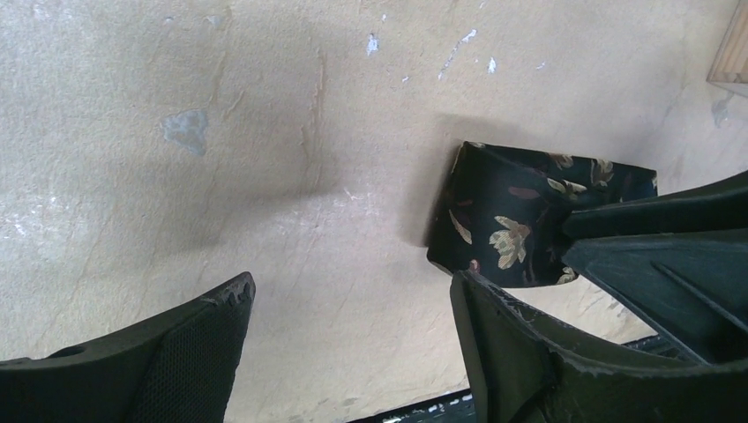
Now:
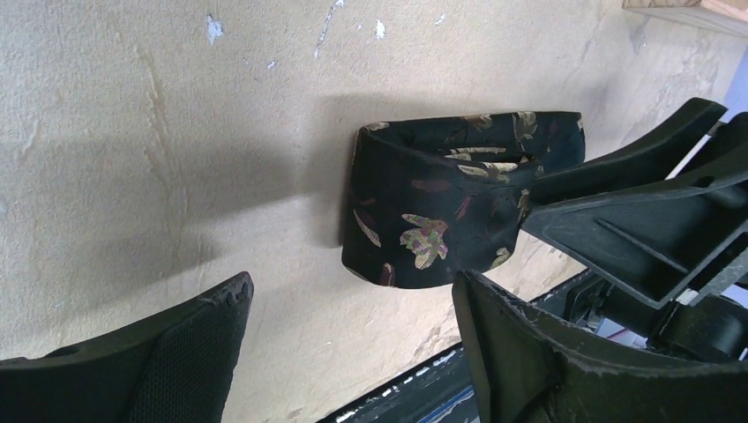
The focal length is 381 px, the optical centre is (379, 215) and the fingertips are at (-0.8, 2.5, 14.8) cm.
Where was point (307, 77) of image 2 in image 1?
[429, 93]
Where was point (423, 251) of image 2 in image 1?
[507, 252]
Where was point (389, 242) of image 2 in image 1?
[479, 240]
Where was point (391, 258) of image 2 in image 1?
[478, 255]
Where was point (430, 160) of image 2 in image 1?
[527, 170]
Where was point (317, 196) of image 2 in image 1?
[416, 196]
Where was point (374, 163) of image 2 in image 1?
[476, 169]
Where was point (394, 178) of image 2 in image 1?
[492, 183]
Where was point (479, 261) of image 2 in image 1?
[548, 272]
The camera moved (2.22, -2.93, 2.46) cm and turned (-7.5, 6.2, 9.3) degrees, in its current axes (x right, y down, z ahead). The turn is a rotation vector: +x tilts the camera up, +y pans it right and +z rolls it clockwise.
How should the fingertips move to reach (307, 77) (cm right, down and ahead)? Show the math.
In image 1: (429, 93)
Lens distortion: small
With the camera's turn undone = (429, 93) rotated by (7.5, -6.2, -9.3) degrees = (364, 33)
Disparity in x = 364 - 307 = 57 px
Pixels from centre = 364 - 379 = -15 px
Depth = (focal length * move right - pixels from centre * move ahead) / disparity = (381 * 2.22 - (-15) * 2.46) / 57 = (845.82 - (-36.9)) / 57 = 882.72 / 57 = 15.5 cm
Right of the camera = (x - centre x) * depth / focal length = (307 - 379) * 15.5 / 381 = -2.9 cm
Down from the camera = (y - centre y) * depth / focal length = (77 - 215) * 15.5 / 381 = -5.6 cm
From the fingertips = (right, down, depth) - fingertips = (-2.9, -5.6, 15.5) - (-0.8, 2.5, 14.8) = (-2.1, -8.1, 0.7) cm
Would closing now pinch that exact spot? no
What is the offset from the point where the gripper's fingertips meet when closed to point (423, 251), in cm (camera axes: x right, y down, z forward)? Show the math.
In image 1: (507, 252)
Lens distortion: small
With the camera's turn undone = (507, 252) rotated by (7.5, -6.2, -9.3) degrees = (463, 185)
Disparity in y = 185 - 251 = -66 px
Pixels from centre = 185 - 215 = -30 px
Depth = (focal length * move down - pixels from centre * move ahead) / disparity = (381 * (-2.93) - (-30) * 2.46) / (-66) = (-1116.33 - (-73.8)) / (-66) = -1042.53 / (-66) = 15.8 cm
Right of the camera = (x - centre x) * depth / focal length = (423 - 379) * 15.8 / 381 = 1.8 cm
Down from the camera = (y - centre y) * depth / focal length = (251 - 215) * 15.8 / 381 = 1.5 cm
From the fingertips = (right, down, depth) - fingertips = (1.8, 1.5, 15.8) - (-0.8, 2.5, 14.8) = (2.6, -1.0, 1.0) cm
Would closing now pinch that exact spot? maybe
